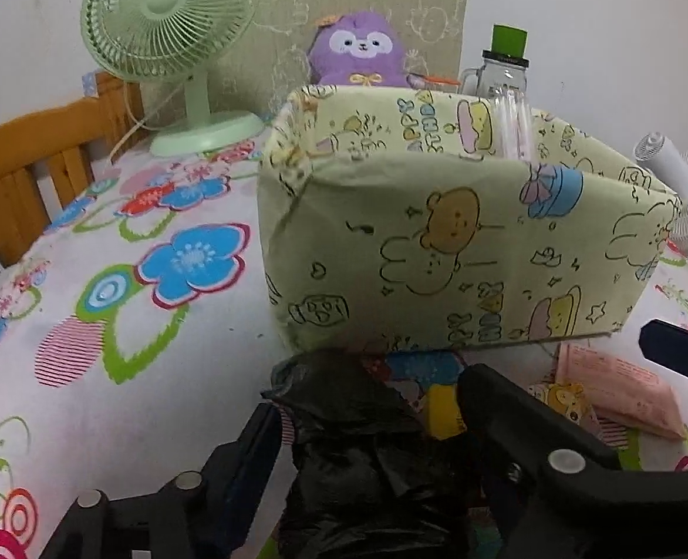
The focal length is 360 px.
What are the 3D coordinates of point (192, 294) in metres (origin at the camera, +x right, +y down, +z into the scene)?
(-0.092, 0.007, 0.207)

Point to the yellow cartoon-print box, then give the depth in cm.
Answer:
[462,253], 12.3 cm

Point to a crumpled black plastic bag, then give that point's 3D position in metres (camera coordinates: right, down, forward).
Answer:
[368, 500], at (0.005, 0.048, 0.068)

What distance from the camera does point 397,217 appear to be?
0.11 m

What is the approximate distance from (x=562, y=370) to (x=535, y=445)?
116mm

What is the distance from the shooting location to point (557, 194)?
0.366 ft

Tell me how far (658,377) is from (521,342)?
9.1 centimetres

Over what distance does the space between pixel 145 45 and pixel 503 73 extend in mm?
468

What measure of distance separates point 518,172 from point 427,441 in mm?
90

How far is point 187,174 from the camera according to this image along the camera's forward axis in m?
0.37

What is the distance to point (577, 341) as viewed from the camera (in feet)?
0.57

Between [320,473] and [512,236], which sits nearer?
[320,473]

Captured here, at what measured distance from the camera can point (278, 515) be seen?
110 mm

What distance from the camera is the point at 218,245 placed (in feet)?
0.81

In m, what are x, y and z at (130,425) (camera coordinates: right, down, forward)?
(-0.101, 0.064, 0.136)

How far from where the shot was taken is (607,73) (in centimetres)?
52.2

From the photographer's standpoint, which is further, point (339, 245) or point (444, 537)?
point (339, 245)

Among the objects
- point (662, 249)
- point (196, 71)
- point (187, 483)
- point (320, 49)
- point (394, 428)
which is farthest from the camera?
point (320, 49)

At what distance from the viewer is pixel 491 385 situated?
0.267ft
